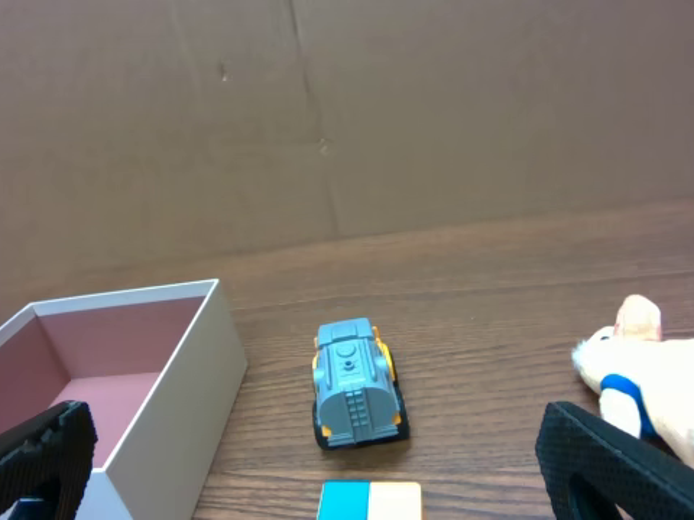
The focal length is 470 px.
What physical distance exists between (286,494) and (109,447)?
0.532 ft

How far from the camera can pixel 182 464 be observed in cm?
29.1

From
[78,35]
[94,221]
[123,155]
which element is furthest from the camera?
[94,221]

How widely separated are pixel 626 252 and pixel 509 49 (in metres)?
0.24

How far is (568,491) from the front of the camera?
87mm

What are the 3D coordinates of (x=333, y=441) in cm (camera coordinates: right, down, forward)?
(-0.9, 11.6, 29.9)

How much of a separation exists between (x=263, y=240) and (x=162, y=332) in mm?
259

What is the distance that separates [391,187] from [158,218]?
329 millimetres

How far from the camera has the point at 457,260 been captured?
544mm

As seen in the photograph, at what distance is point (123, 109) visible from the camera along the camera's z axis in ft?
1.90

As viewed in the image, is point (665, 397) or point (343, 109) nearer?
point (665, 397)

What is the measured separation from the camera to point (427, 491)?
288mm

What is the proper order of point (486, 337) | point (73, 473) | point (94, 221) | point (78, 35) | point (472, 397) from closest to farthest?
point (73, 473)
point (472, 397)
point (486, 337)
point (78, 35)
point (94, 221)

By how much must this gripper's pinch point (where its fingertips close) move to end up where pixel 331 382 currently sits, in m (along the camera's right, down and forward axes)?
(-0.002, 0.041, 0.198)

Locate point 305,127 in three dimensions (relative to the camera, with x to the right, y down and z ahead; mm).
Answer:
(-52, -163, 575)

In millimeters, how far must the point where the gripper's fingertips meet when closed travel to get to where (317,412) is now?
237

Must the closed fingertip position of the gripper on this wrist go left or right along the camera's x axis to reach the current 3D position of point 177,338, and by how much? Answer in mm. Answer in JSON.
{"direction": "left", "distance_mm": 148}

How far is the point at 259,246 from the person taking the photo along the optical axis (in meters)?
0.66

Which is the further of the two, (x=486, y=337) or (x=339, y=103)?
(x=339, y=103)

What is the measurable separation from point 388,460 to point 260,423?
0.343 ft

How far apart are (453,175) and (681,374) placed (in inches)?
14.45

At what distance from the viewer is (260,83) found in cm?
55.4

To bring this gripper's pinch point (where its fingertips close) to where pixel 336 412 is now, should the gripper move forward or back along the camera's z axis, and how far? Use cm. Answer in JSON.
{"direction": "forward", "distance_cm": 19.4}

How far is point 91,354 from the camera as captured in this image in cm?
43.2

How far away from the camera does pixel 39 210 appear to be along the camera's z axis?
657 millimetres

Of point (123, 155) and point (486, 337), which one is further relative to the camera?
point (123, 155)

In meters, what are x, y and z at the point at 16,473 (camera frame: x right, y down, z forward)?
(-0.052, 0.033, 0.069)
